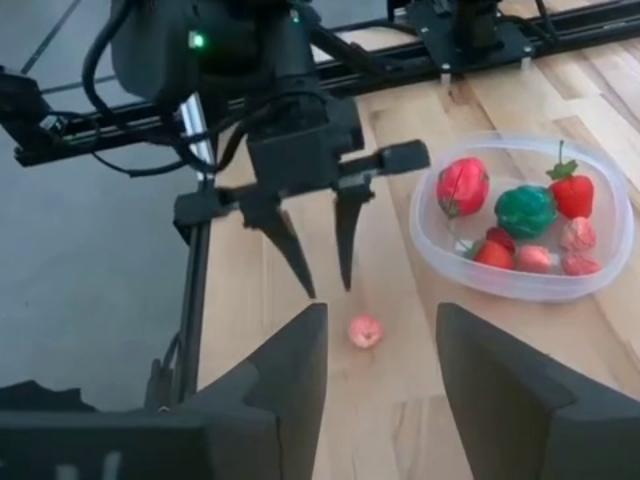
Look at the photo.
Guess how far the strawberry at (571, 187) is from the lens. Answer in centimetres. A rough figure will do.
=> About 38 cm.
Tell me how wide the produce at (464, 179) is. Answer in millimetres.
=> About 46 mm.
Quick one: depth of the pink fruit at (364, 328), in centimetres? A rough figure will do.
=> About 35 cm.
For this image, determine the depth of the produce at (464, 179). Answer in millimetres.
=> About 389 mm.
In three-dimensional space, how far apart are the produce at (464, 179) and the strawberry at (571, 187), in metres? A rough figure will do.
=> About 0.09 m.
